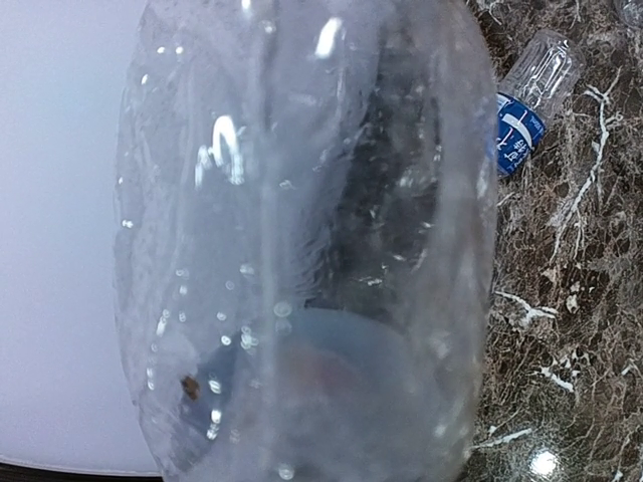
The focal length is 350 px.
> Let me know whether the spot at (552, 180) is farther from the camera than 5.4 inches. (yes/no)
Yes.
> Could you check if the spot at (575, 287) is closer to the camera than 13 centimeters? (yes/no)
No.
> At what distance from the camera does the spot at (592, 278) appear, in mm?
239 millimeters.
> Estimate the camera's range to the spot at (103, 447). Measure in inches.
17 inches.
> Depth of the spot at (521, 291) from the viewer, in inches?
12 inches.
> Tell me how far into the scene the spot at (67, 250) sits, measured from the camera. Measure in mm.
373 millimeters.
